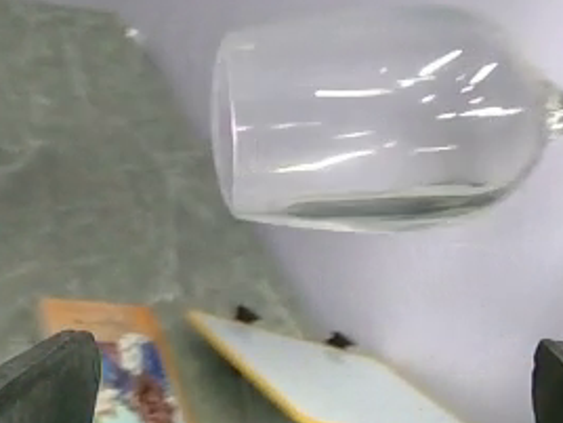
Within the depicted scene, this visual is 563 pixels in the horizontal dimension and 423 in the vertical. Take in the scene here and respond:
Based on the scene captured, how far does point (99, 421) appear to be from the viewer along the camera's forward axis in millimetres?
651

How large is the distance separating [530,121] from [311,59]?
2.50 inches

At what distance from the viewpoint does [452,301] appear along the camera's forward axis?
2.977ft

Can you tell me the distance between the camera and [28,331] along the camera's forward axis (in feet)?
2.187

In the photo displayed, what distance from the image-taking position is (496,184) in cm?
23.1

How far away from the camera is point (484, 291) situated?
0.886 metres

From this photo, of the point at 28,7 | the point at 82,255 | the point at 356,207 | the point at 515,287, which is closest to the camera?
the point at 356,207

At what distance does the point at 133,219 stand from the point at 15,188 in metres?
0.130

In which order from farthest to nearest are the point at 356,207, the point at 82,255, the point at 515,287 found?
the point at 515,287 > the point at 82,255 > the point at 356,207

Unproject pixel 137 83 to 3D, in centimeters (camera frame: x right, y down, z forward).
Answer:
(-17.2, -15.3, 100.5)

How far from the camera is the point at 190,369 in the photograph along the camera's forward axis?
2.530 ft

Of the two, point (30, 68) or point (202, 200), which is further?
point (202, 200)

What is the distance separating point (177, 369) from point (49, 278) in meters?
0.141

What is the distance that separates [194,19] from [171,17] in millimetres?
37

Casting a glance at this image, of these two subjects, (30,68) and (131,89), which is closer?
(30,68)

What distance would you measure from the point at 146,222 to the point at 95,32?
0.280m

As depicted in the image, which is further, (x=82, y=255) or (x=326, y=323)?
(x=326, y=323)

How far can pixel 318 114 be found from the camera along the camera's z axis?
22.8cm

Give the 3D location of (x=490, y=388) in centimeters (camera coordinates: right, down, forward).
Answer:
(23.2, 19.6, 89.5)

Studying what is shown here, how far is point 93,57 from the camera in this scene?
972 millimetres

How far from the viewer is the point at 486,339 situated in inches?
35.08

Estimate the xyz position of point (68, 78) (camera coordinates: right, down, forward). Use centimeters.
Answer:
(-23.0, -14.3, 90.9)

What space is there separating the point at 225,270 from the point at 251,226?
4.17 inches
